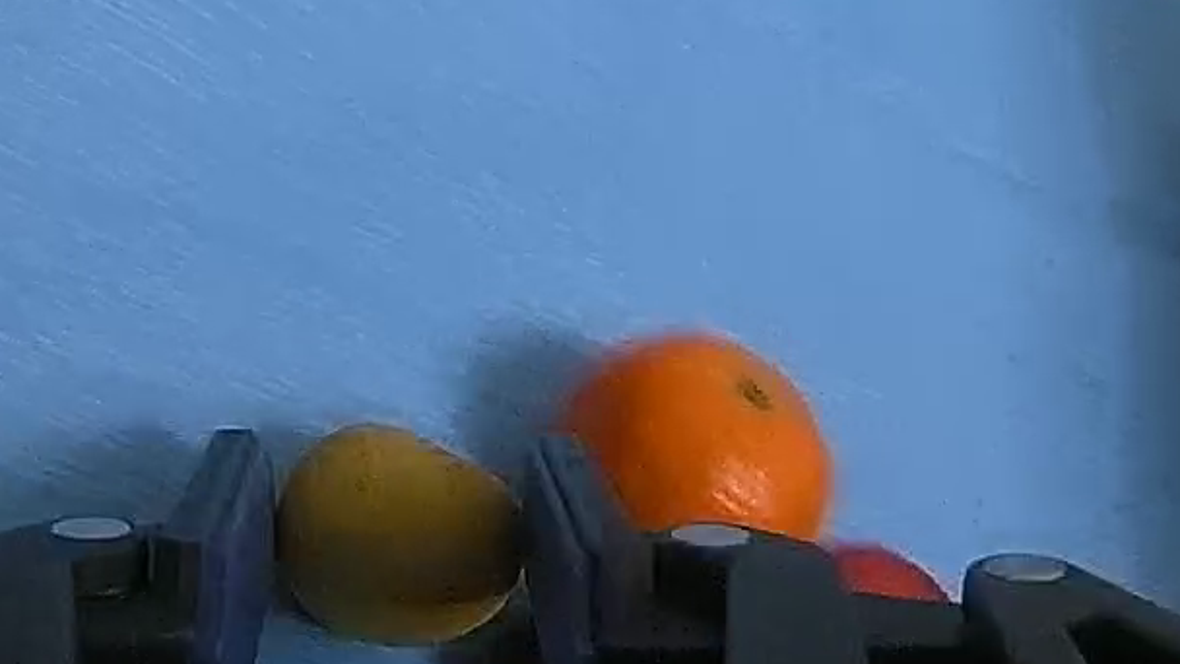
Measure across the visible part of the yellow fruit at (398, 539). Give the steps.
True size ≈ 2.4 cm
Edges: (398, 430), (398, 645)
Apparent size = 645 − 430 = 215 px
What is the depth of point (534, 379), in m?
0.212
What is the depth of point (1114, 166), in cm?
31.4
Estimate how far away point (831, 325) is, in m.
0.245
